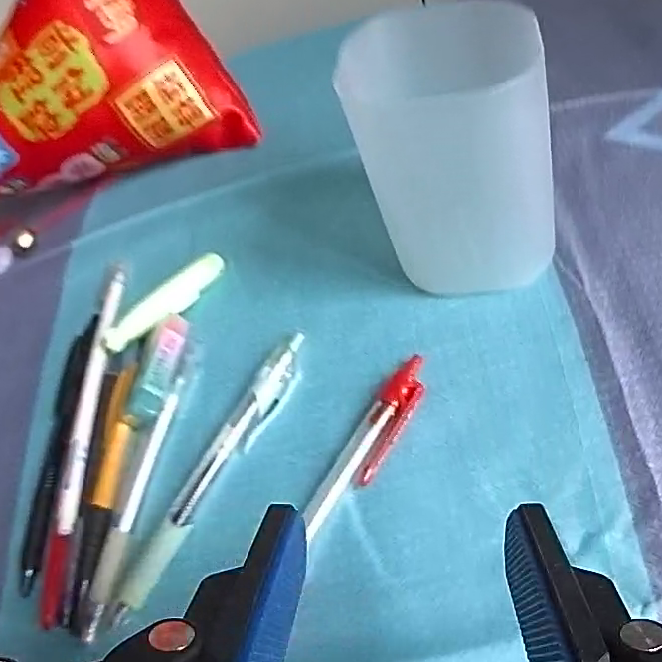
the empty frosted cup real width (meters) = 0.063
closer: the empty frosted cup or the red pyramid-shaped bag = empty frosted cup
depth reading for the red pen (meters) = 0.215
